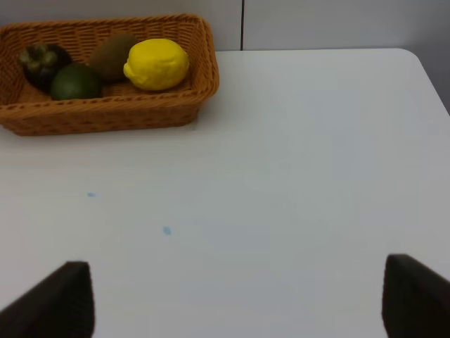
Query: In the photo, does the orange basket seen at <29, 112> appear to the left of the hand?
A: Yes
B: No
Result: A
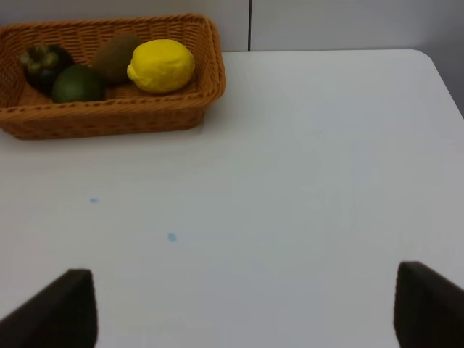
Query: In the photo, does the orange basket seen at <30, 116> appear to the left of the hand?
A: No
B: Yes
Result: B
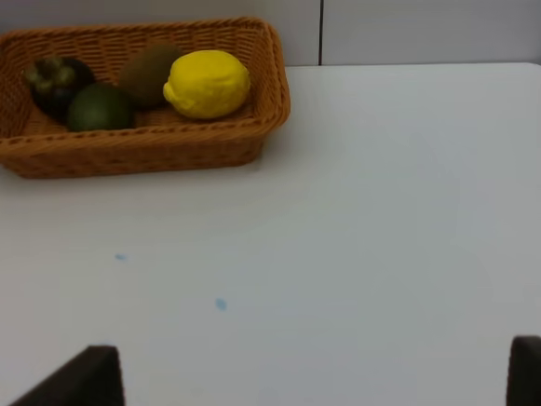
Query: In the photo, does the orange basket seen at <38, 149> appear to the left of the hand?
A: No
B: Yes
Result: B
